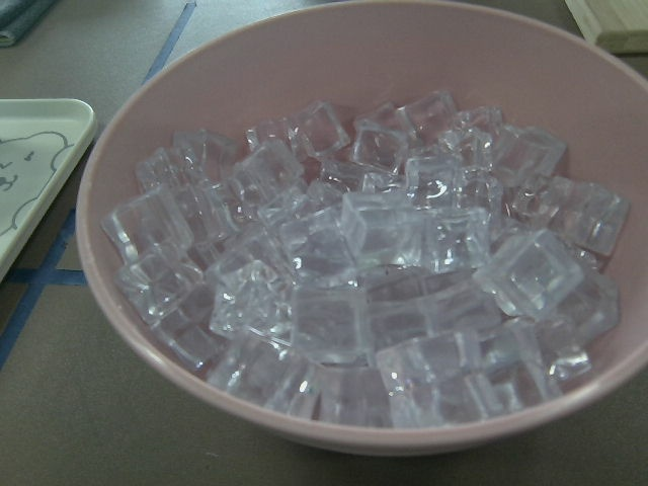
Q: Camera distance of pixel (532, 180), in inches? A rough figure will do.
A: Close to 8 in.
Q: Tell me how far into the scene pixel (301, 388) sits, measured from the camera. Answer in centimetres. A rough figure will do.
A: Approximately 13 cm.
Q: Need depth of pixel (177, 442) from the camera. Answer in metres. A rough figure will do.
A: The camera is 0.20 m from pixel (177, 442).
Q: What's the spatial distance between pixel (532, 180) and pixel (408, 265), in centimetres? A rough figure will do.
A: Close to 7 cm.
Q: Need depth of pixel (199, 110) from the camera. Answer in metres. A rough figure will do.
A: Depth: 0.21 m.
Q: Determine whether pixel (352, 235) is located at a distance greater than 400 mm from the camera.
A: Nope.
